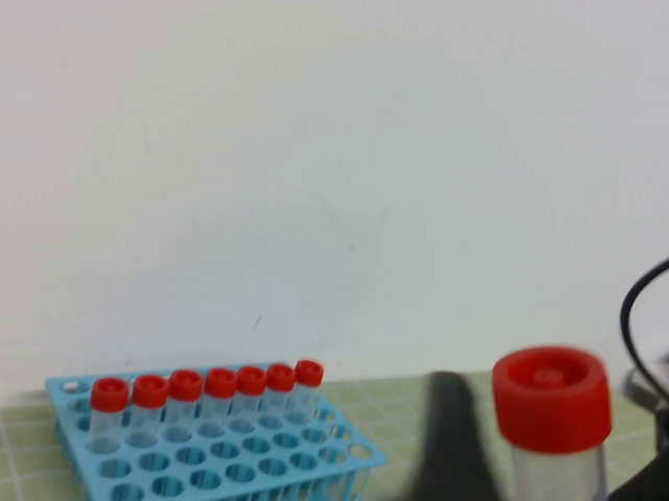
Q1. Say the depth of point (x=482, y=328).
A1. 38.9 in

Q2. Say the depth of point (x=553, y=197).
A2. 37.6 in

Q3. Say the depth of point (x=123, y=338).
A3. 27.0 in

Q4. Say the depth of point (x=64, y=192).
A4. 23.7 in

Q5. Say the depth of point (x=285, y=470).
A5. 23.4 in

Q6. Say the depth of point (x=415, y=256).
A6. 33.8 in

